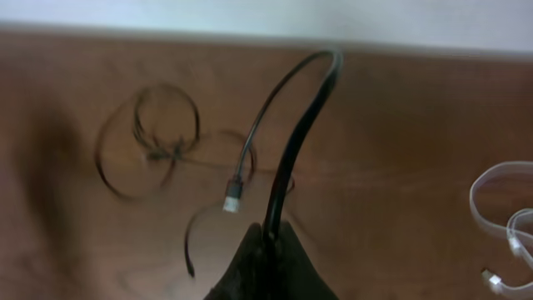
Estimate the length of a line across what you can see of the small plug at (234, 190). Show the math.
Actual size: about 7.3 cm
Endpoints: (230, 212), (237, 176)
Apparent size = sqrt((237 - 230)^2 + (212 - 176)^2) = 37 px
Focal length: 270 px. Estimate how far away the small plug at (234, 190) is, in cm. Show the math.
Depth = focal length * actual size / apparent size = 270 * 7.3 / 37 = 53.3 cm
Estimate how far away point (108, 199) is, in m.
0.563
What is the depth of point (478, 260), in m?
0.482
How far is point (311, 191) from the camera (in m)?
0.541
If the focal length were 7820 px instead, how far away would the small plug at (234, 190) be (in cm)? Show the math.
Depth = focal length * actual size / apparent size = 7820 * 7.3 / 37 = 1542.9 cm
